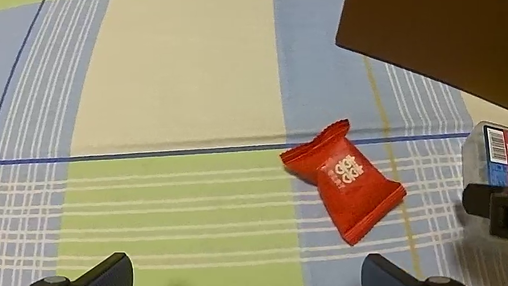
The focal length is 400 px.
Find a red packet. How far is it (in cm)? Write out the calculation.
Location: (357, 196)
Edges: (314, 139), (379, 219)
Apparent span = sqrt((379 - 314)**2 + (219 - 139)**2) = 103 px
Actual span ~ 6.1 cm
Depth = focal length * actual span / apparent span = 400 * 6.1 / 103 = 23.7 cm
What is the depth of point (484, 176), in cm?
21.9
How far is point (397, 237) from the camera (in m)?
0.228
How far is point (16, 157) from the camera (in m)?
0.248
